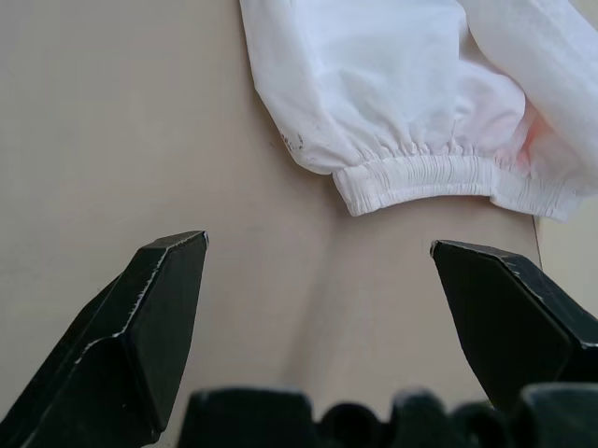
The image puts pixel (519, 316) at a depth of 0.065 metres.
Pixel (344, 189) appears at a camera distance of 0.171 metres.
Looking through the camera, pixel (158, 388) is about 0.065 metres away.
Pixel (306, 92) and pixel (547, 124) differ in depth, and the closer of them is pixel (306, 92).
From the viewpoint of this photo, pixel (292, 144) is 0.165 metres away.
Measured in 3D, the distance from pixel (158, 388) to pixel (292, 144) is 0.122 metres.
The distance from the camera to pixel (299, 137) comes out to 0.164 metres.
